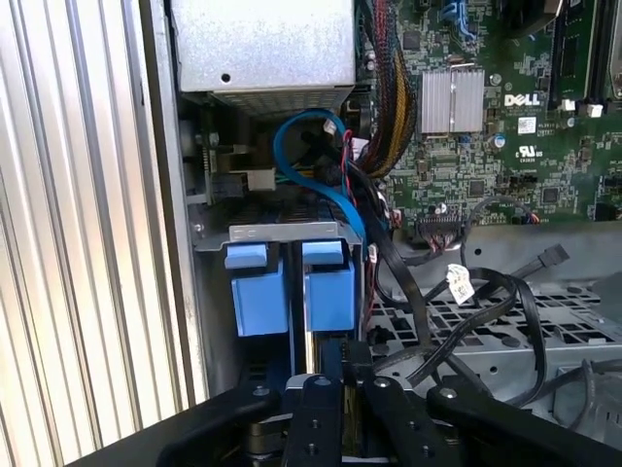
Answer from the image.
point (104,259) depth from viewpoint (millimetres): 321
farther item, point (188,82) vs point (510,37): point (510,37)
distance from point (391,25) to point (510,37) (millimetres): 107
